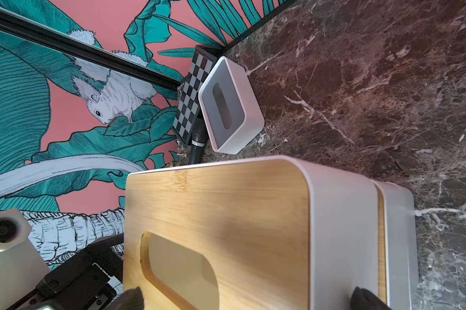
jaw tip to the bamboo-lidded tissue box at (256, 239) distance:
2.9 cm
